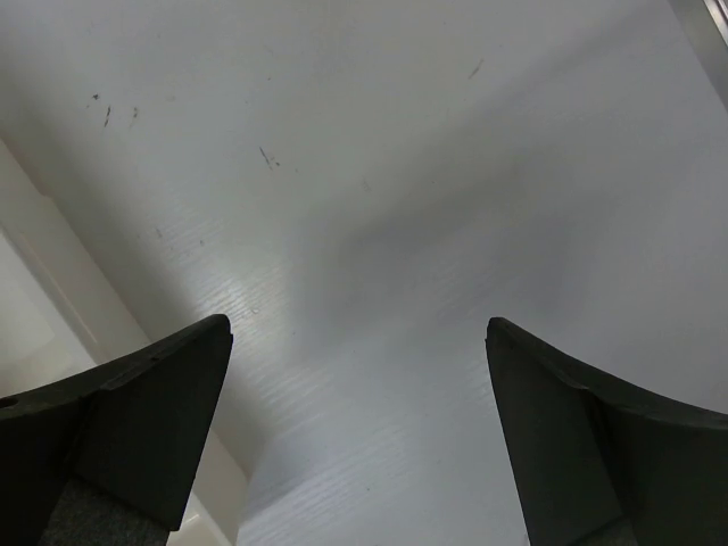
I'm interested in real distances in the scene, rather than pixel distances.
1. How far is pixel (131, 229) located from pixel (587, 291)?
25.1 centimetres
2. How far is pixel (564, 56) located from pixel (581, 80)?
1.6 centimetres
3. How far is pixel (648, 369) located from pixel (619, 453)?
22.2 centimetres
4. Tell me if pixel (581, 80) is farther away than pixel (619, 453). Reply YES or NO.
YES
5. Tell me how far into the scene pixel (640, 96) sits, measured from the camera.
24.4 centimetres
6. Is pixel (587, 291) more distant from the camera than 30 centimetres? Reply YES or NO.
NO
